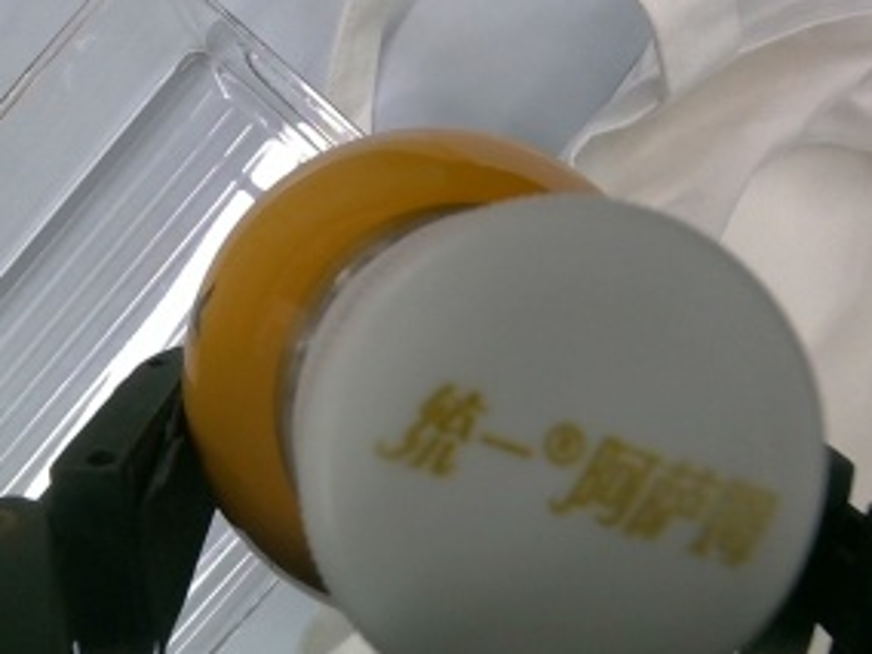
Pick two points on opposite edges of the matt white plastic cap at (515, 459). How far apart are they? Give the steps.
Real size ≈ 4.0 cm
Endpoints: (298, 484), (817, 426)
Size in the image = sqrt((817 - 298)^2 + (484 - 426)^2) = 522 px
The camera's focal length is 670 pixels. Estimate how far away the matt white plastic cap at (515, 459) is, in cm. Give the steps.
Distance from the camera = focal length * real size / size in the image = 670 * 4.0 / 522 = 5.1 cm
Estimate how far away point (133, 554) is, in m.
0.071
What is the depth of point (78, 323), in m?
0.276
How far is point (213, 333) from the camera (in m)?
0.079
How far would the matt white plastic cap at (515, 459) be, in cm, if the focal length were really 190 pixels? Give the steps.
Distance from the camera = focal length * real size / size in the image = 190 * 4.0 / 522 = 1.5 cm
